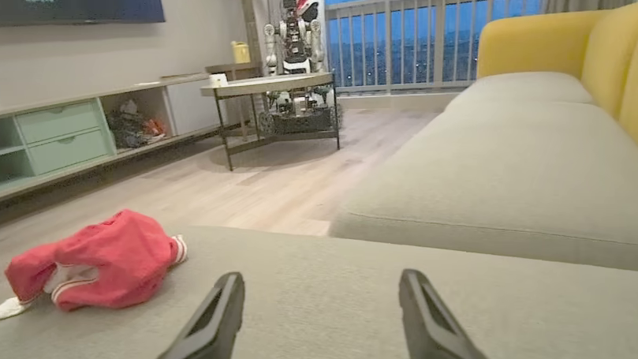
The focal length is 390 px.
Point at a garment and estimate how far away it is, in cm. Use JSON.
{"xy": [102, 267], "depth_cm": 36.8}
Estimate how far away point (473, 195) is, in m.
0.634
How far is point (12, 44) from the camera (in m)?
1.830
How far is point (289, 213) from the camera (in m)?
1.508
